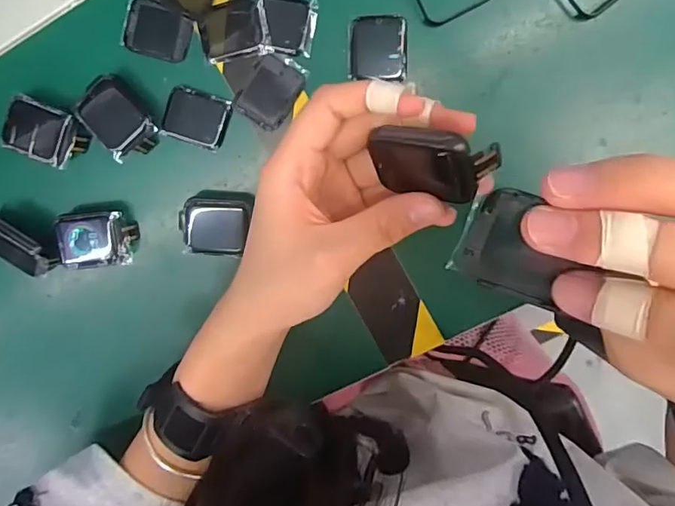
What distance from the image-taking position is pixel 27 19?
288mm

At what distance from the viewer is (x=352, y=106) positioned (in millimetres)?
212

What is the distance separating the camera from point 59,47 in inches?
10.92

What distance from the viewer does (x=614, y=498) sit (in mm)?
306

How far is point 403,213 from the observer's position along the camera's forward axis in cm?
21.6

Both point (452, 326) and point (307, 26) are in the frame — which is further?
point (452, 326)

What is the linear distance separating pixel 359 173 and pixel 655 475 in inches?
9.96

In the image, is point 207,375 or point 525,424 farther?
point 525,424

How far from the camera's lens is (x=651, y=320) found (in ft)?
0.477

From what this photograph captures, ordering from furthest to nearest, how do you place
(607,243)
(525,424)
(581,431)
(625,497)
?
1. (581,431)
2. (525,424)
3. (625,497)
4. (607,243)

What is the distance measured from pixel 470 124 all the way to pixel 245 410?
0.189 meters

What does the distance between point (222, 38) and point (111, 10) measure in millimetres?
70

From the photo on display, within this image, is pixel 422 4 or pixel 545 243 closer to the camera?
pixel 545 243

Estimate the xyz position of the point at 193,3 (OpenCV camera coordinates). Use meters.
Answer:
(-0.087, -0.150, 0.271)

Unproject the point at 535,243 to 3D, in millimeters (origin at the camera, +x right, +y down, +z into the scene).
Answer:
(56, -4, 154)

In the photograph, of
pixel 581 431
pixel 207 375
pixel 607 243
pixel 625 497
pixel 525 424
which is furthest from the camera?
pixel 581 431

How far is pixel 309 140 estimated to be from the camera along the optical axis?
21.4 cm

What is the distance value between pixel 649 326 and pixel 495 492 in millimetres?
155

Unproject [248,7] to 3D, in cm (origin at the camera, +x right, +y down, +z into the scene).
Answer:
(-5.4, -14.7, 27.4)

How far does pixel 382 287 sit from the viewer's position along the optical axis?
0.328 m

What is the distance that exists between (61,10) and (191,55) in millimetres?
85

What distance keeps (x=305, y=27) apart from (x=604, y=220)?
20.4cm

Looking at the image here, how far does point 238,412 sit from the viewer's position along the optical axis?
0.917 feet
